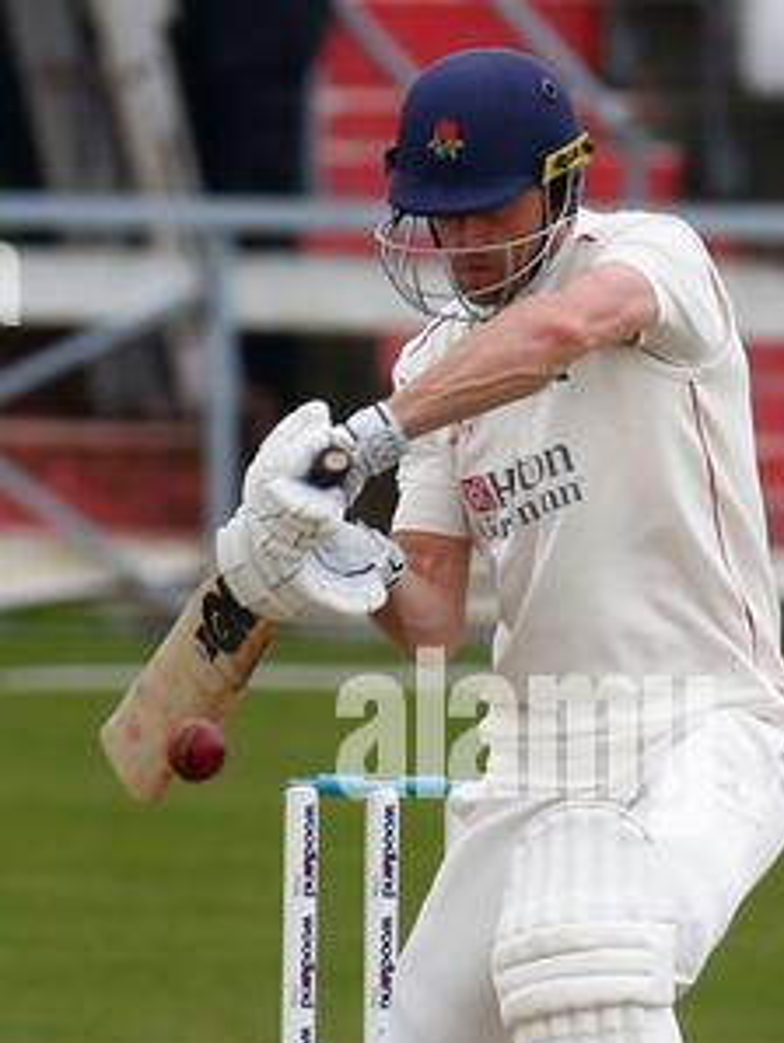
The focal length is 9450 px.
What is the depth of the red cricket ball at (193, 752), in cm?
1263.3
